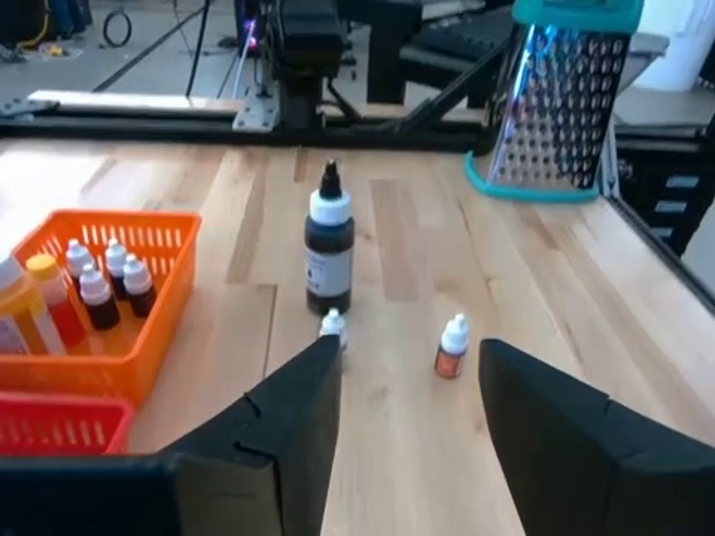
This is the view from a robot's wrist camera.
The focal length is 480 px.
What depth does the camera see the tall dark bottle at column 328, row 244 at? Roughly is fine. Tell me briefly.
Its depth is about 33 cm.
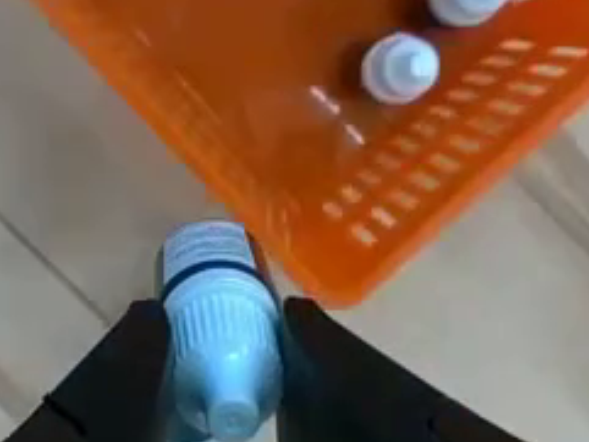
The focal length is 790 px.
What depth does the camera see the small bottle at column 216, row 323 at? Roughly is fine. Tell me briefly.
Its depth is about 10 cm.
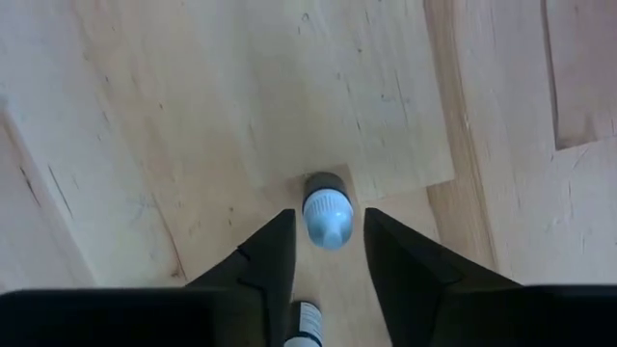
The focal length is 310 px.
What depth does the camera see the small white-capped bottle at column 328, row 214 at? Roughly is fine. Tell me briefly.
Its depth is about 10 cm.
